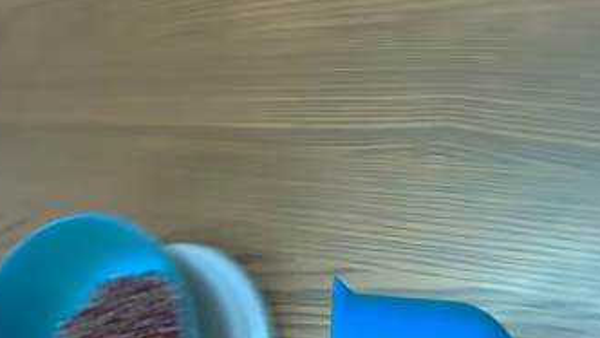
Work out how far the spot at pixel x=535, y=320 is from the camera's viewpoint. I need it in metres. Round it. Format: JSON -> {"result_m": 0.32}
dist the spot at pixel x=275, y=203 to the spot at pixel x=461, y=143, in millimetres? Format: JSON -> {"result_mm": 136}
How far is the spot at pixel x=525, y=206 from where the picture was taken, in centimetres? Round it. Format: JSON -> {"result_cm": 35}
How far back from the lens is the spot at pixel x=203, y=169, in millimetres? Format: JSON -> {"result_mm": 456}
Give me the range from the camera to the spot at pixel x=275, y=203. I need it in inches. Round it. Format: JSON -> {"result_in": 17}
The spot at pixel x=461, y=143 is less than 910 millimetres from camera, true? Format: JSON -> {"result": true}
